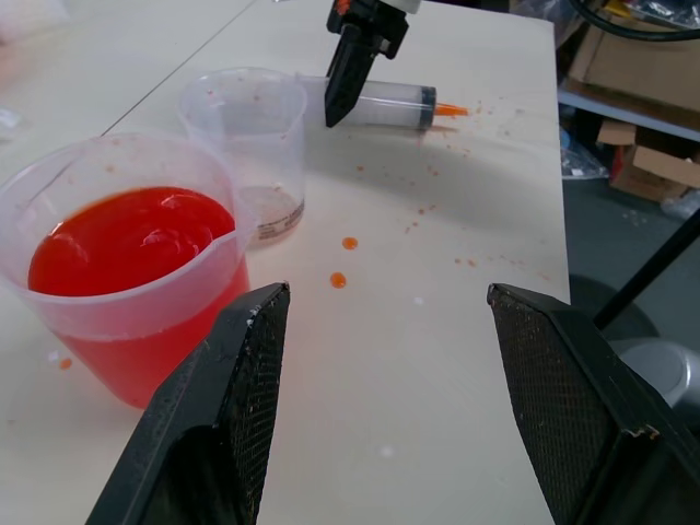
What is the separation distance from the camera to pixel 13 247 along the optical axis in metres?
0.168

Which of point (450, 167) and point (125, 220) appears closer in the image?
point (125, 220)

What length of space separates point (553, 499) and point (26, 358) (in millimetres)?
260

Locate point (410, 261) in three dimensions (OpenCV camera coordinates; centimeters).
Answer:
(4.1, -0.2, 28.9)

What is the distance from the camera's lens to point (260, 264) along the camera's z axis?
0.281 metres

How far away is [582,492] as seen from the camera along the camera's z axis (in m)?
0.065

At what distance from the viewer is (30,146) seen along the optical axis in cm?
33.4

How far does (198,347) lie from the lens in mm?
71

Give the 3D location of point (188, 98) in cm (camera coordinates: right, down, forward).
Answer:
(-9.9, -10.2, 26.2)

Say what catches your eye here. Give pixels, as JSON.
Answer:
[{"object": "beaker", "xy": [130, 263]}]

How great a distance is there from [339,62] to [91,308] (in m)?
0.246

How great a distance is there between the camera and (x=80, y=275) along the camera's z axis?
17.7 centimetres

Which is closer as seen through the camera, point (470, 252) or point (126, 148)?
point (126, 148)

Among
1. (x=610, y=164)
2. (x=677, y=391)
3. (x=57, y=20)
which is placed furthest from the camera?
(x=610, y=164)

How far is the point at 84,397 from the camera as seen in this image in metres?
0.217

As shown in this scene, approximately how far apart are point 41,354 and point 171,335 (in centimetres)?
11.6

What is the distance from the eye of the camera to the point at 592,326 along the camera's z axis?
2.92 inches

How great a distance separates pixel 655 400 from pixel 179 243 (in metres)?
0.183
